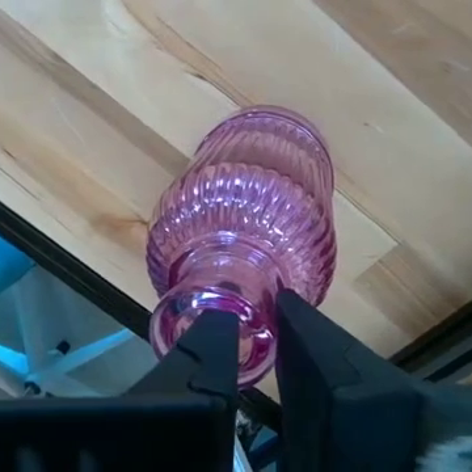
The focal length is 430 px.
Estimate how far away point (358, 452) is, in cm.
5.7
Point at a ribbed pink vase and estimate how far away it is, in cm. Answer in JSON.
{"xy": [241, 243], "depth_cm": 11.2}
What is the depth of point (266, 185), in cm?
12.0
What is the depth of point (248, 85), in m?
0.19
